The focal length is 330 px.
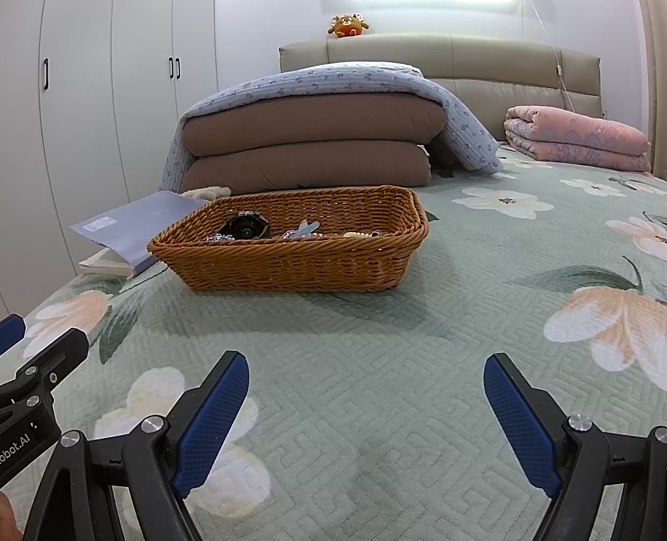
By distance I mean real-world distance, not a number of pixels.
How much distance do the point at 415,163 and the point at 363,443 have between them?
627 mm

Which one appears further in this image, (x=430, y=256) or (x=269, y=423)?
(x=430, y=256)

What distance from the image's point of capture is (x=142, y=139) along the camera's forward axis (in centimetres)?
130.2

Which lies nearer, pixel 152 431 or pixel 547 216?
pixel 152 431

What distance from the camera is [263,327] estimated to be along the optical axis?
0.277 m

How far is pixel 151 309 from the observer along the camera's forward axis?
0.320 metres

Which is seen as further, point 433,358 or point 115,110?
point 115,110

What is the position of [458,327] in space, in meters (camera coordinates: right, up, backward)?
(0.099, -0.047, -0.249)

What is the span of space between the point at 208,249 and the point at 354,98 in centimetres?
54.1

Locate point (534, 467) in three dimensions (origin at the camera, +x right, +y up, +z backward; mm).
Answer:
(50, -51, -62)

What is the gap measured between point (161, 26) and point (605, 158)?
2208 millimetres

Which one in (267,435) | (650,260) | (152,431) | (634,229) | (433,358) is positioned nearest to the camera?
(152,431)

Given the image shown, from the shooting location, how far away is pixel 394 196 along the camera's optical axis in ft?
1.352

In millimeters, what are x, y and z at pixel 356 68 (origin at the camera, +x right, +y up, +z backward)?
(41, 453, -642)

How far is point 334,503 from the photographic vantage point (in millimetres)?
135

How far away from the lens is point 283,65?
1.602m

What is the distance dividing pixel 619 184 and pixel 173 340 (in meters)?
1.151

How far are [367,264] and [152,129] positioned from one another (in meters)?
1.585

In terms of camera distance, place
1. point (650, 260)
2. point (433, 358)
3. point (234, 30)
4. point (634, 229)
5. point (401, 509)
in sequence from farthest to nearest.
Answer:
1. point (234, 30)
2. point (634, 229)
3. point (650, 260)
4. point (433, 358)
5. point (401, 509)

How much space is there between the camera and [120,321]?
0.304 m

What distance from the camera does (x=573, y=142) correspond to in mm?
964

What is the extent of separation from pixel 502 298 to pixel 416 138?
529 millimetres

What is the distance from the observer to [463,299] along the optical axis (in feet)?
0.927
